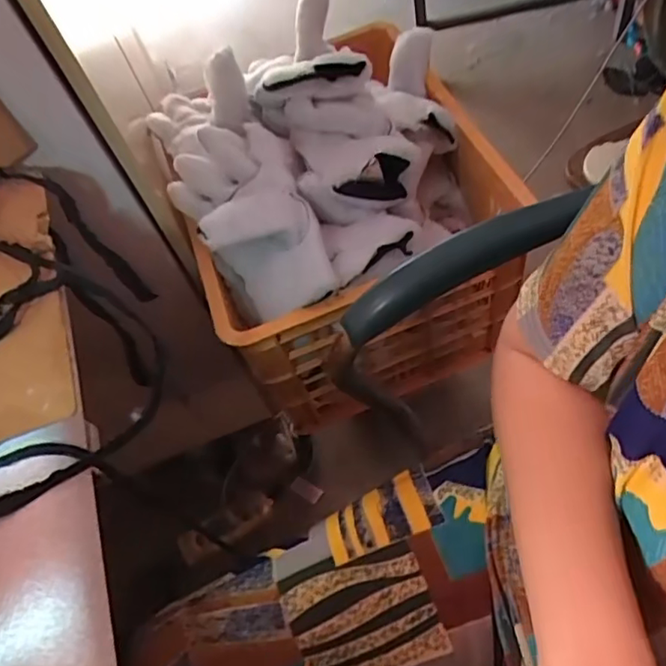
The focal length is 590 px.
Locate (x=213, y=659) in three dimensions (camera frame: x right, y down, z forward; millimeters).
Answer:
(-87, 238, 439)

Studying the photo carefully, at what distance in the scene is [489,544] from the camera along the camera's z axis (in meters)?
0.427

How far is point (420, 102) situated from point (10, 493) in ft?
1.977

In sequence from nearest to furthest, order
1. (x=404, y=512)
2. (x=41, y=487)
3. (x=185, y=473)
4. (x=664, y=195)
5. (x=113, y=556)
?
(x=664, y=195), (x=41, y=487), (x=404, y=512), (x=113, y=556), (x=185, y=473)

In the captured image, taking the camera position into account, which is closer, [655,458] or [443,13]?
[655,458]

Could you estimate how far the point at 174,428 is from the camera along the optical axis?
1.024 m

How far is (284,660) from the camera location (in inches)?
17.11

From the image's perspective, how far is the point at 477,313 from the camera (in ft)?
2.501

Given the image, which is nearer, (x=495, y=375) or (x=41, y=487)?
(x=41, y=487)

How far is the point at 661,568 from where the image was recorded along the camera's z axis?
0.294m

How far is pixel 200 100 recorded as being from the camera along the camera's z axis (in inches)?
31.13

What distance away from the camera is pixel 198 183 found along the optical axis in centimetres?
66.2

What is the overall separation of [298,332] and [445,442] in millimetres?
542

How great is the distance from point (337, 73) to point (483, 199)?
0.234 metres

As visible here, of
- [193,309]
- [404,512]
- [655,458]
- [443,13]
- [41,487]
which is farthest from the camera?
[443,13]

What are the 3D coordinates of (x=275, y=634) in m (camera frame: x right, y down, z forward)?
(-0.042, 0.221, 0.442)

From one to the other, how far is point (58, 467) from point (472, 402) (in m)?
0.811

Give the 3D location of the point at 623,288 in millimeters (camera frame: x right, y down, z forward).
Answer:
(137, -21, 278)

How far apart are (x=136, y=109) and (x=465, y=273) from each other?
62.4 centimetres

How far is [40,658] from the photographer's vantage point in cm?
30.1

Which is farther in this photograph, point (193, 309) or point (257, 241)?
point (193, 309)

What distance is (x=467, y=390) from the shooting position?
103.9 centimetres

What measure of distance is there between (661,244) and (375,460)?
869mm
